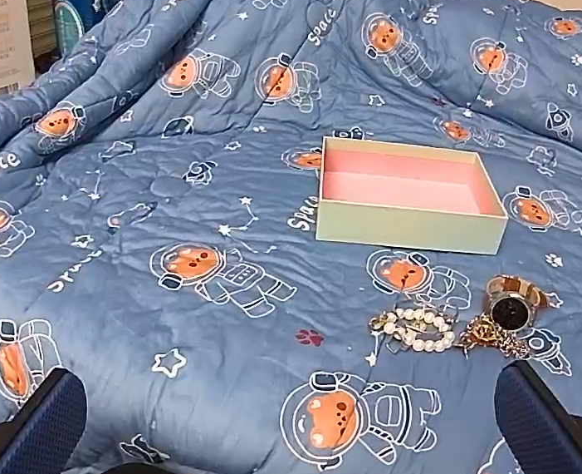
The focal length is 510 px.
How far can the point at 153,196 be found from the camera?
22.51 inches

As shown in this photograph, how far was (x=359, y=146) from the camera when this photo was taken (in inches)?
24.28

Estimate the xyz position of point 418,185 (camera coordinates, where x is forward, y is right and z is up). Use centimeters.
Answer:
(62.8, 16.0, 6.5)

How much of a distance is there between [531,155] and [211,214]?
1.674 feet

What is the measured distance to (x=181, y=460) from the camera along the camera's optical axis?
1.125 feet

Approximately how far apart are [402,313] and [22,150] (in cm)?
48.4

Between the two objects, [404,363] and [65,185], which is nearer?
[404,363]

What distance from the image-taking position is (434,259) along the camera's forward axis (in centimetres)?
51.0

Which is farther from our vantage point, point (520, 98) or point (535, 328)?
point (520, 98)

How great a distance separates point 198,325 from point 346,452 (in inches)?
6.18

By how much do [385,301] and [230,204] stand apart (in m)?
0.213

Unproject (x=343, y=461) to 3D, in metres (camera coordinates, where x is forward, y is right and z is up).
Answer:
(0.309, 0.034, -0.147)

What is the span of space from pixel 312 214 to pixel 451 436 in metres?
0.302

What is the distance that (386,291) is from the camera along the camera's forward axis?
0.460 metres

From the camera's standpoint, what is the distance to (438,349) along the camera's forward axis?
0.397 m

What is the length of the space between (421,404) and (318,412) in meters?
0.076

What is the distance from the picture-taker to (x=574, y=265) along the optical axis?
1.642ft

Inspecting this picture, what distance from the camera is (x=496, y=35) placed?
77.6 cm

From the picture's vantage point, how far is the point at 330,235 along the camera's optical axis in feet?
1.702

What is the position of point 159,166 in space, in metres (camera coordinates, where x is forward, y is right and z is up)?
(0.628, -0.166, 0.088)

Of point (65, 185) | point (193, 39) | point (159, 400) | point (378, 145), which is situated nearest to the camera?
point (159, 400)

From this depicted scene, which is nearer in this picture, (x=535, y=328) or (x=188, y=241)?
(x=535, y=328)

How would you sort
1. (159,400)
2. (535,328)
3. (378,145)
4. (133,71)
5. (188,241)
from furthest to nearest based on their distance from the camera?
(133,71), (378,145), (188,241), (535,328), (159,400)
